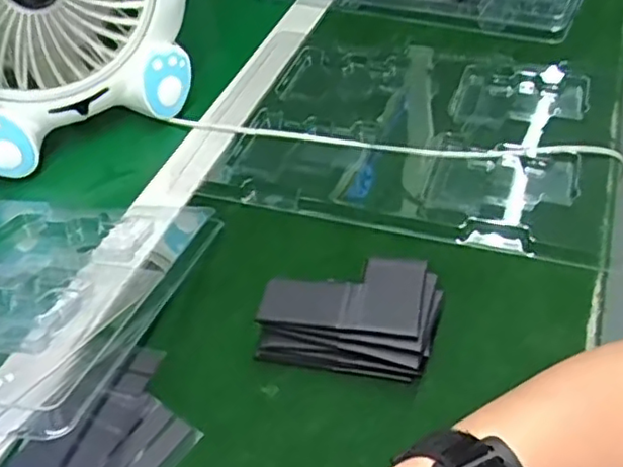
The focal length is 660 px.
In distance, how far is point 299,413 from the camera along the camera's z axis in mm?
379

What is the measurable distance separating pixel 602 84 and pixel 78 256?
1.652 feet

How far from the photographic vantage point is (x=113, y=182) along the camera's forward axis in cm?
63.1

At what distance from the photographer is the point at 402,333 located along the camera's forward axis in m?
0.374

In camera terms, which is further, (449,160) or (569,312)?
(449,160)

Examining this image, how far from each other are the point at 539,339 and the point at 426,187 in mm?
151

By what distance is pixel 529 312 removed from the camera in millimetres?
418

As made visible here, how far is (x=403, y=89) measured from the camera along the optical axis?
0.637 m

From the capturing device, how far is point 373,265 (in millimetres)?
417

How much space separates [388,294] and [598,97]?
0.354 metres

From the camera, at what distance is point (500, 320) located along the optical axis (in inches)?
16.22

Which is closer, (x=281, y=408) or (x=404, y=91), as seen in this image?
(x=281, y=408)

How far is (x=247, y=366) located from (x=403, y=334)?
0.100 metres

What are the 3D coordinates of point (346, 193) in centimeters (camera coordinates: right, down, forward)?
(2.7, -3.1, 50.8)

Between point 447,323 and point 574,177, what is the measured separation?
7.65 inches

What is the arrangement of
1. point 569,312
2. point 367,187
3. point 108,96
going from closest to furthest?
1. point 569,312
2. point 367,187
3. point 108,96

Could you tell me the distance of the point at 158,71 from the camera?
0.583m

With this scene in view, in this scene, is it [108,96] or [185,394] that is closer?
[185,394]

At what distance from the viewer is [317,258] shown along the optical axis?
0.471 metres

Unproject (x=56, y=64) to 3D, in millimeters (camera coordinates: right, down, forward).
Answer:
(-205, -136, 543)

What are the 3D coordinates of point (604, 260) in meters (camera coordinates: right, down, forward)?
(0.201, 0.018, 0.447)

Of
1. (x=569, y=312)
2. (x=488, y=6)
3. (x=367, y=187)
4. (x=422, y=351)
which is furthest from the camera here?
(x=488, y=6)

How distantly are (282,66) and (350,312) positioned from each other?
0.339m
